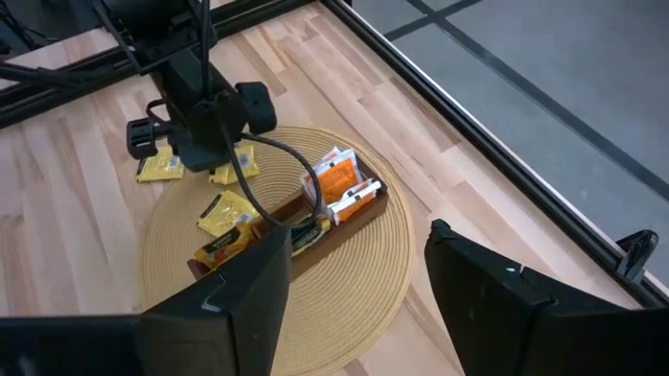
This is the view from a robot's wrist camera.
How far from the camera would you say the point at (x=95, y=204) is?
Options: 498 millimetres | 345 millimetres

498 millimetres

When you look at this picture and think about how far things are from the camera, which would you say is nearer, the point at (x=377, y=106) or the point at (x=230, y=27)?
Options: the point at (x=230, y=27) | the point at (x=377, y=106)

the point at (x=377, y=106)

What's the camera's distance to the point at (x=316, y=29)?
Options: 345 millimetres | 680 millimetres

680 millimetres

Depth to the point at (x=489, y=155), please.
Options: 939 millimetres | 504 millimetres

504 millimetres

